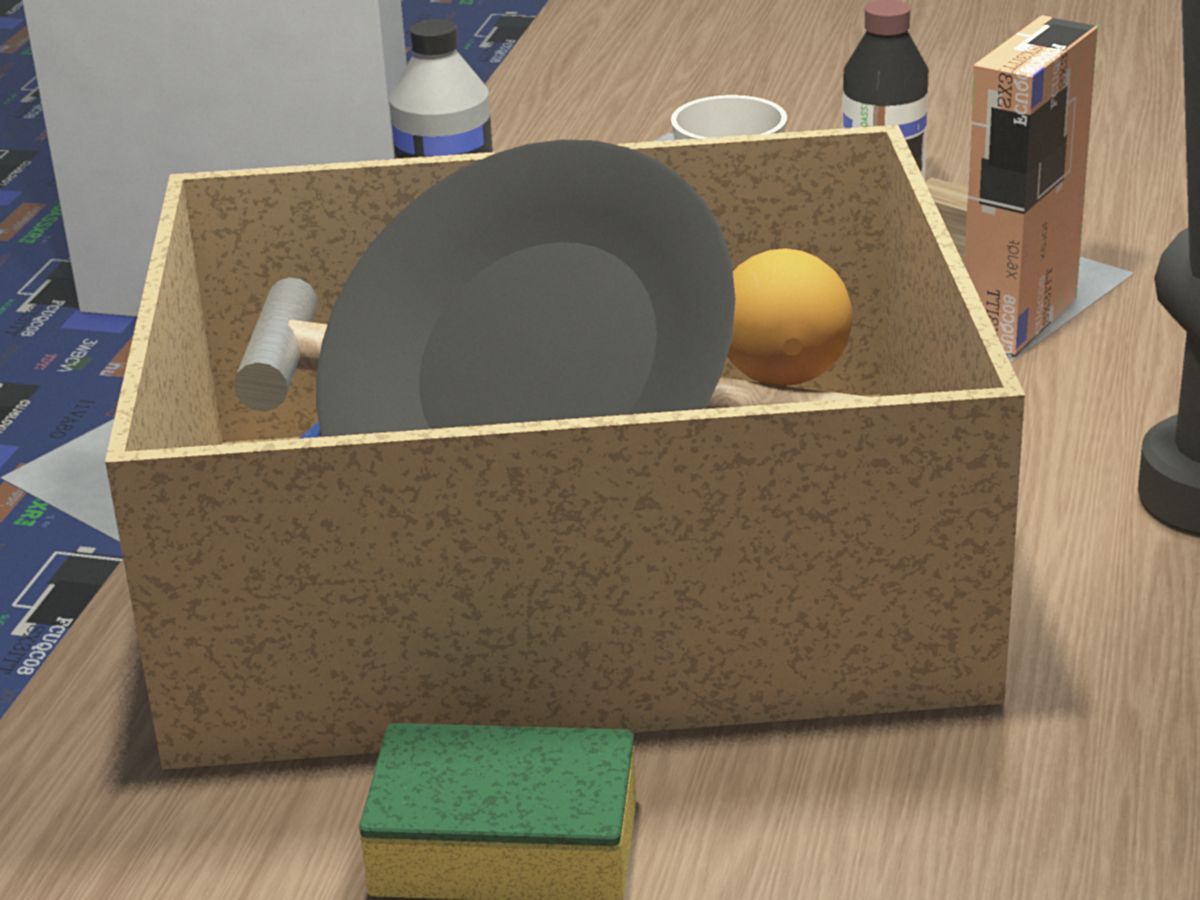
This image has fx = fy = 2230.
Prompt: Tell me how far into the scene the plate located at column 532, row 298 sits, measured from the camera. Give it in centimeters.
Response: 112.1 centimeters

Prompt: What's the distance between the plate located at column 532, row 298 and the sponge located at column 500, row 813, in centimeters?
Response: 28.8 centimeters

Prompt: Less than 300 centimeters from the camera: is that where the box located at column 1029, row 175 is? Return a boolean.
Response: True

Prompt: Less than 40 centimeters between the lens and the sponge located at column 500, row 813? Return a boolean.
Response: False

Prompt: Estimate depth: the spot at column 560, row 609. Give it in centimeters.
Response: 101.5 centimeters

